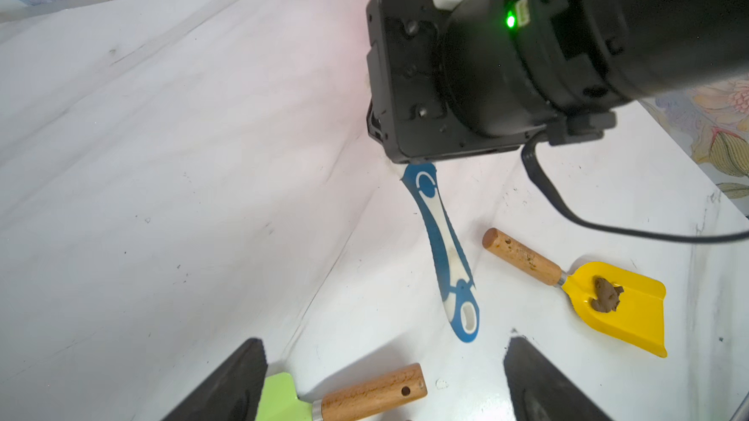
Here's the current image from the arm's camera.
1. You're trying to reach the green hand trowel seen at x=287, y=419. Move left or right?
left
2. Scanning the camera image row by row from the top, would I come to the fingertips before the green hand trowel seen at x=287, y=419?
yes
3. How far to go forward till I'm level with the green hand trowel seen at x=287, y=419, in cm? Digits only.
5.9
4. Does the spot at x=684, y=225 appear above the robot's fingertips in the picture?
yes
